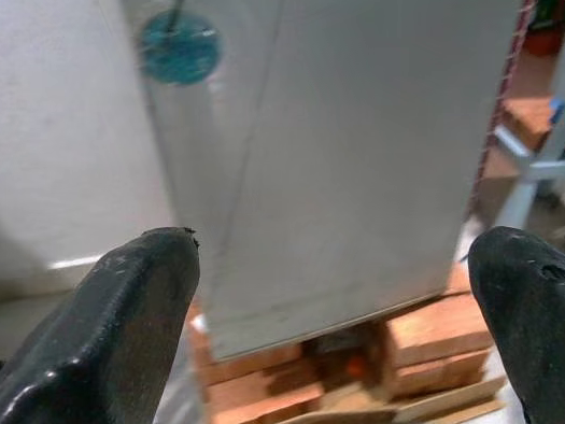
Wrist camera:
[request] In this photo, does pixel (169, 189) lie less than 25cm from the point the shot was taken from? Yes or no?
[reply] no
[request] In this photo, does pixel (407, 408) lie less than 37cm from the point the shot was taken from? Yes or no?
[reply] no
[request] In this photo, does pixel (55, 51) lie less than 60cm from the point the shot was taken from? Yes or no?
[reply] no
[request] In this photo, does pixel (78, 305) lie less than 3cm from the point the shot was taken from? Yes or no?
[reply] no
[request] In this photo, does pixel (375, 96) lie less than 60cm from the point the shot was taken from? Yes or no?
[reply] yes
